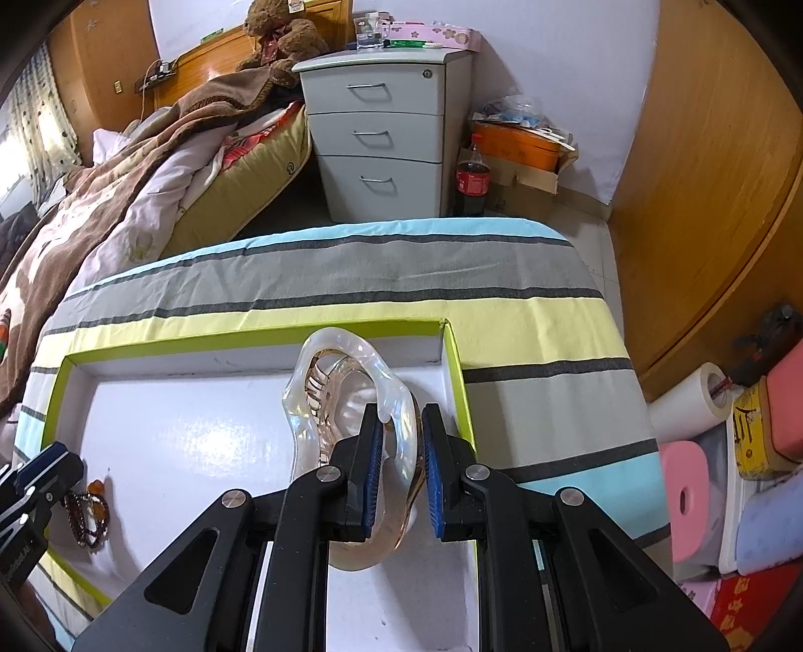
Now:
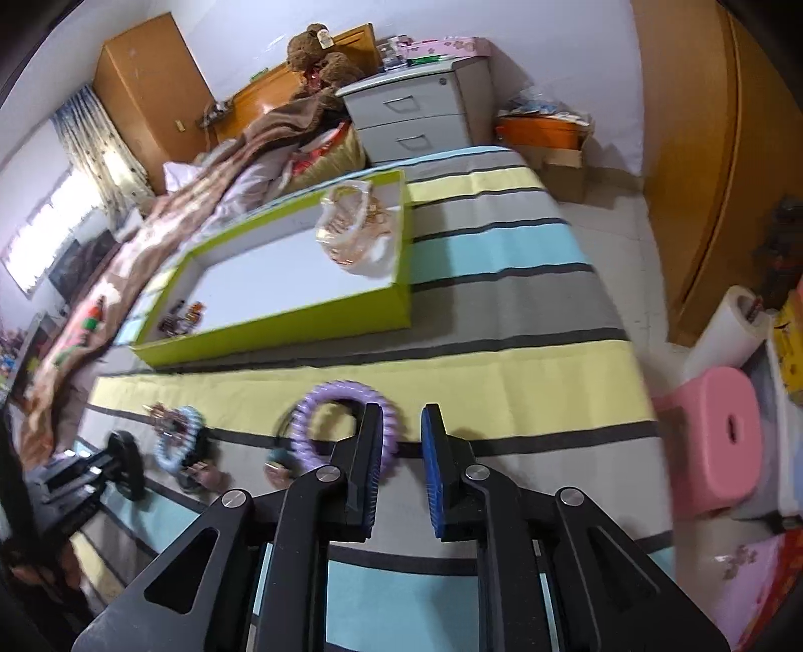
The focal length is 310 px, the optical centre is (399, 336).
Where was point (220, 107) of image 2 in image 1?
[163, 68]
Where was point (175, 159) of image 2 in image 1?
[106, 126]
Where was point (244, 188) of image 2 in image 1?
[161, 184]
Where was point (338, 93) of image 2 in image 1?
[294, 68]
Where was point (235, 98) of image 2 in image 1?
[180, 60]
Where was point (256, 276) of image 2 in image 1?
[174, 467]
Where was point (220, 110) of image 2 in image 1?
[162, 72]
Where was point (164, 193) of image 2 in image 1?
[89, 165]
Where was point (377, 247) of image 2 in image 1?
hidden
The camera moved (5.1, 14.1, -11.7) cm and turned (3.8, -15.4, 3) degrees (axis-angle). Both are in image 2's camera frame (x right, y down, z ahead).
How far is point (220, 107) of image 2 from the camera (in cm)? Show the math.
In image 1: (163, 68)
Lens distortion: too large to triangulate
Depth ≈ 133.5 cm
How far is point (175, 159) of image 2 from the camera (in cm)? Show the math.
In image 1: (106, 126)
Lens distortion: too large to triangulate
Depth ≈ 142.0 cm
